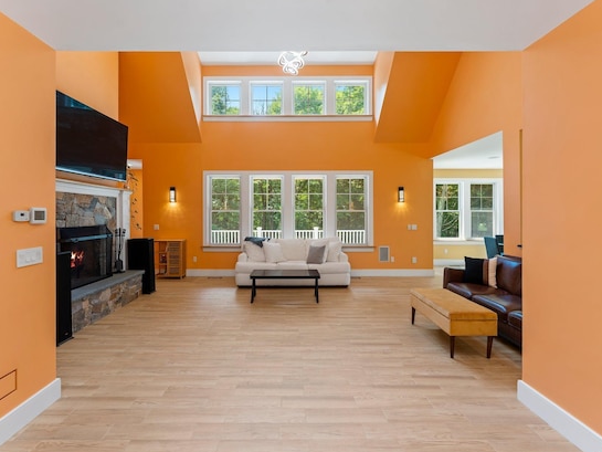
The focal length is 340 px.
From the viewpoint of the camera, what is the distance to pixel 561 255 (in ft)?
6.96

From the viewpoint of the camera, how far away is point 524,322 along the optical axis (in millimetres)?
2496

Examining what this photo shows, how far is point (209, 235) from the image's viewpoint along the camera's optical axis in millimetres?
7893

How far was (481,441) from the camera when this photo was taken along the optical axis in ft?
6.70

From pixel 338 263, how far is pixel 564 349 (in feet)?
15.3

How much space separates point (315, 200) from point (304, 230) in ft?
2.48

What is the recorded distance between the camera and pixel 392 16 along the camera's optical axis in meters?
2.07

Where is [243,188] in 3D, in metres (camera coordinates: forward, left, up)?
(7.87, 1.35, 0.88)

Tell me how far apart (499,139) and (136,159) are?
24.5 ft

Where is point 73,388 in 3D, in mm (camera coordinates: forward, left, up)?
(2660, 1805, -1286)

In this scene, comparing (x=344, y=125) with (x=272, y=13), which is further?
(x=344, y=125)

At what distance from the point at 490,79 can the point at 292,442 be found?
5.82 m

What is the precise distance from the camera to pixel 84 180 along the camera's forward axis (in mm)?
4804

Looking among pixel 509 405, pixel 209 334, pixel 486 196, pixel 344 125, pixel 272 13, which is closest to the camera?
pixel 272 13

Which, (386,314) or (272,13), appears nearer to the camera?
(272,13)

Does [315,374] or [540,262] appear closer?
[540,262]

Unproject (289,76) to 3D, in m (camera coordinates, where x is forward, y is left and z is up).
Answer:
(7.84, 0.26, 3.47)

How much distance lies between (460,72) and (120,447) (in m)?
7.35

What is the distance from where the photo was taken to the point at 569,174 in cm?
206

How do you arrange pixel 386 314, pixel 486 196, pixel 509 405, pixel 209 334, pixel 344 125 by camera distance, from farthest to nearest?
1. pixel 486 196
2. pixel 344 125
3. pixel 386 314
4. pixel 209 334
5. pixel 509 405

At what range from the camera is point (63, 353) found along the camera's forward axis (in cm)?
335

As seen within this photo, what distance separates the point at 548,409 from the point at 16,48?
13.6 feet

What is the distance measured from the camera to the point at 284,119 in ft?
25.6
